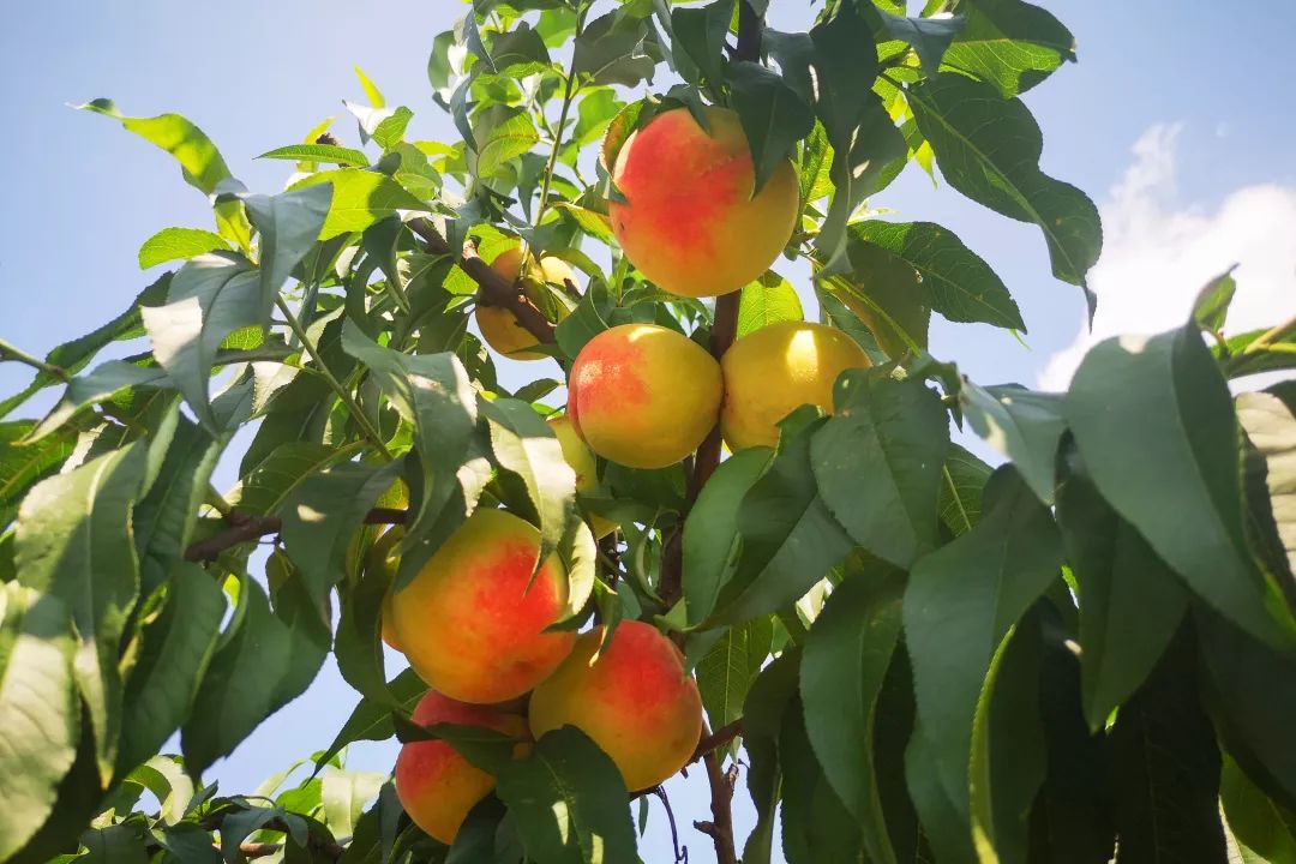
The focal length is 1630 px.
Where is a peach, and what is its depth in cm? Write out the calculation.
Location: (485, 613)
Endpoints: (456, 699), (516, 517)
Size in the image = √((516 - 456)² + (699 - 517)²) = 192 px
Actual size ≈ 7.6 cm
Depth = focal length · actual size / size in the image = 1630 · 7.6 / 192 = 64.5 cm
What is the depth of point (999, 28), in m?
0.710
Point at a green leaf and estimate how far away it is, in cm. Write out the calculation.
Location: (972, 622)
Endpoints: (934, 845), (1014, 472)
Size in the image = √((1014 - 934)² + (845 - 472)²) = 381 px
Actual size ≈ 11.8 cm
Depth = focal length · actual size / size in the image = 1630 · 11.8 / 381 = 50.5 cm
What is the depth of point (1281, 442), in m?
0.520
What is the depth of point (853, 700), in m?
0.532
